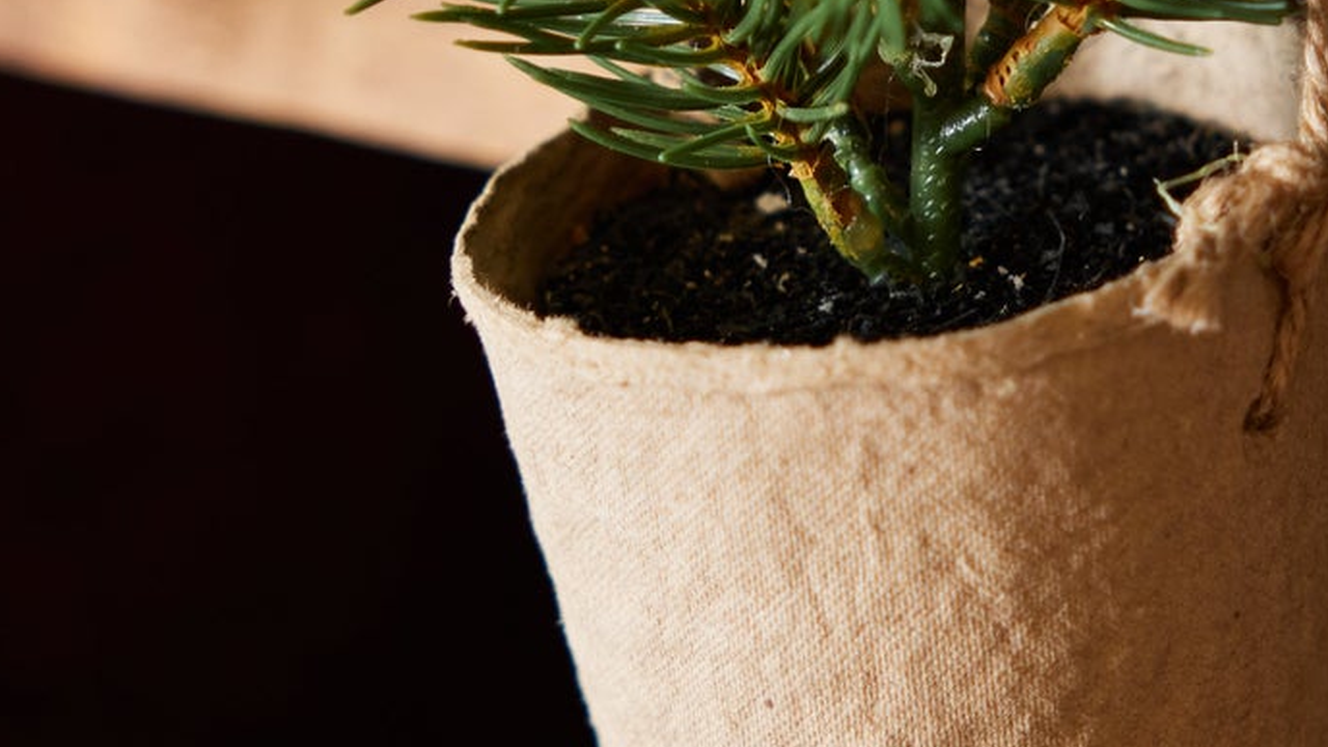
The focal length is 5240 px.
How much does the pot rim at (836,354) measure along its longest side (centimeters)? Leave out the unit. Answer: 7.6
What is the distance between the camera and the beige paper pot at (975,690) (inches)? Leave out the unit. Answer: 19.7
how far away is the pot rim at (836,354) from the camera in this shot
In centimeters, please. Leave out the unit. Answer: 48.5
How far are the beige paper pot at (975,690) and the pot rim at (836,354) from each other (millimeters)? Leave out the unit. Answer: 39
